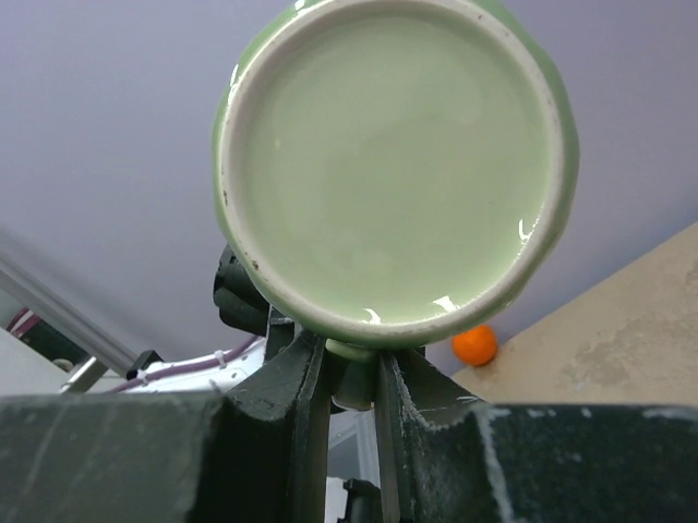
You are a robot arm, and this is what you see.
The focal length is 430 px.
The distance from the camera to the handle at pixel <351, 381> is 11.2 centimetres.
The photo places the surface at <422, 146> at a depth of 8.6 centimetres.
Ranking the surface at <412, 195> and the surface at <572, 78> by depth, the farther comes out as the surface at <572, 78>.
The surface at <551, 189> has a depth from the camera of 8.5 centimetres.
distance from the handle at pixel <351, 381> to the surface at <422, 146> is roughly 6.2 centimetres
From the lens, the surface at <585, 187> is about 68.0 centimetres away.
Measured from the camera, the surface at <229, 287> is 30.4 centimetres away.
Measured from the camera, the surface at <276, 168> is 8.8 centimetres away.
